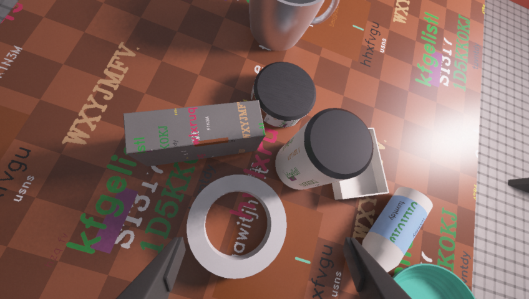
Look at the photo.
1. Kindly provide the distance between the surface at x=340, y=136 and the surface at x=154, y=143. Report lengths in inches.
6.8
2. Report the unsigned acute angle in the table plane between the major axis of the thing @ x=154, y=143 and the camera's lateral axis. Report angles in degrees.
11
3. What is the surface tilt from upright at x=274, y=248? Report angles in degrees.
90
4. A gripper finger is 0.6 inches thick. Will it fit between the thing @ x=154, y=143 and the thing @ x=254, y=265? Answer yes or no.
yes
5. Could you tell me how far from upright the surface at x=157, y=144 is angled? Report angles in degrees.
90
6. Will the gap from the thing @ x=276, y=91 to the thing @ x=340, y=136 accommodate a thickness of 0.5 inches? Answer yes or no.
yes
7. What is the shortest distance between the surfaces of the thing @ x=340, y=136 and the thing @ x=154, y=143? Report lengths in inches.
1.1
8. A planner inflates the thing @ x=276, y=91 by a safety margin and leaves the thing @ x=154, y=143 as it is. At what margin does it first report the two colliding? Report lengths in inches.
0.5
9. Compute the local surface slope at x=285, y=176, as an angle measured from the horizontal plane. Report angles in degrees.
90
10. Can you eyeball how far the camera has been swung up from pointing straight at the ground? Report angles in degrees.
17
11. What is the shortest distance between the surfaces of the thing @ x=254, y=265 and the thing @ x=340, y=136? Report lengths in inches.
0.8
